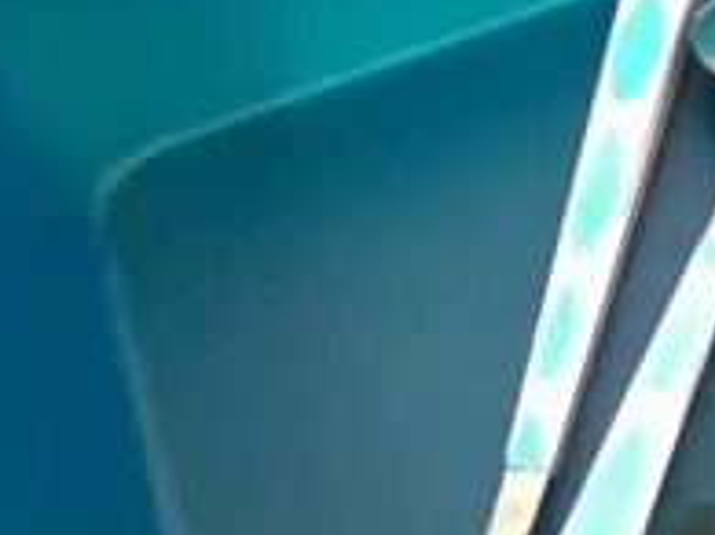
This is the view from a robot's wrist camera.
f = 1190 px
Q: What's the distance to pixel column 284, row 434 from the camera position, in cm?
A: 21.1 cm.
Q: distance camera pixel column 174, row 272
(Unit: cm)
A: 23.8 cm.
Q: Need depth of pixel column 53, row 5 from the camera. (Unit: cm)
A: 23.5 cm.
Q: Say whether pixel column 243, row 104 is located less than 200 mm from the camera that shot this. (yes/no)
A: No.
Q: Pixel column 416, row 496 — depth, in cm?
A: 19.6 cm.
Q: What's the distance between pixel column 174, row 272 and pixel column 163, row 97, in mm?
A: 38 mm.
